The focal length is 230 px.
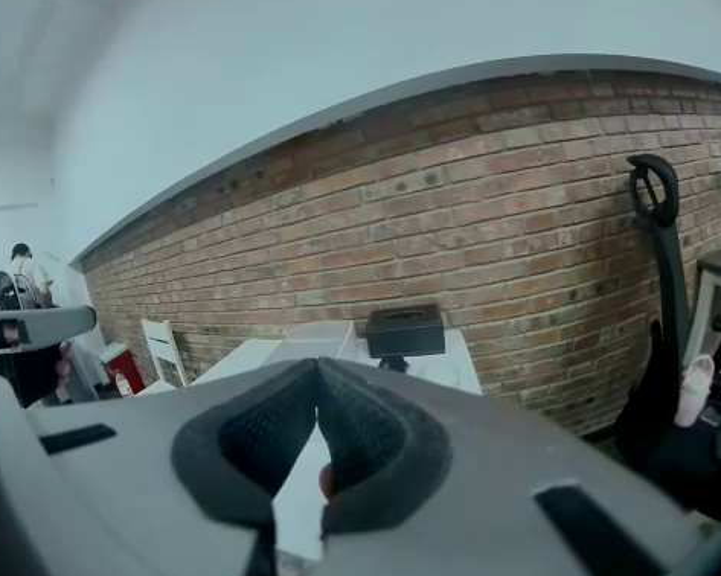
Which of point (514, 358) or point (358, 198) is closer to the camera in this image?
point (358, 198)

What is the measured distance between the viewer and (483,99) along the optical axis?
0.479 m

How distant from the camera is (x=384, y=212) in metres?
0.635

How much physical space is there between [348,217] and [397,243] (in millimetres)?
162

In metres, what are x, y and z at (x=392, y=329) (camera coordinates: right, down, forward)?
(0.083, 0.109, 0.608)

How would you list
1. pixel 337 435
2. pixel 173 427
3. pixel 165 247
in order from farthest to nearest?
pixel 165 247, pixel 337 435, pixel 173 427

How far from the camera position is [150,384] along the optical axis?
4.456ft

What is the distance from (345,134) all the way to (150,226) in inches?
42.92

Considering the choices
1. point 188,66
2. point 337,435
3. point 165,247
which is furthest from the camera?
point 165,247

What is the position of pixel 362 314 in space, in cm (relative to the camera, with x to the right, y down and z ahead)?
(0.6, 8.6, 75.0)

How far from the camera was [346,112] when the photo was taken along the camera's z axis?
0.491 meters

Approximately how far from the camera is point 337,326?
2.275 feet

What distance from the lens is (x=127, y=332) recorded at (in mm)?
1235

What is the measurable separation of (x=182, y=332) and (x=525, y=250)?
59.17 inches

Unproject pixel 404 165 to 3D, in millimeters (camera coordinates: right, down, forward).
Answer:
(132, -332, 581)

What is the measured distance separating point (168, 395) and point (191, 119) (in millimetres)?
867

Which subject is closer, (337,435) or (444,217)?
(337,435)

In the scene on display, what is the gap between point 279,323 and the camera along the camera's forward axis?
83.3cm

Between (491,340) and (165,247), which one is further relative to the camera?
(165,247)

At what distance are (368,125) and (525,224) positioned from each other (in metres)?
0.520

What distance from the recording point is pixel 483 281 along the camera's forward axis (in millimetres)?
643

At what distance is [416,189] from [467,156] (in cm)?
16.7

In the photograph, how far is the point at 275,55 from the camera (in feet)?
1.309
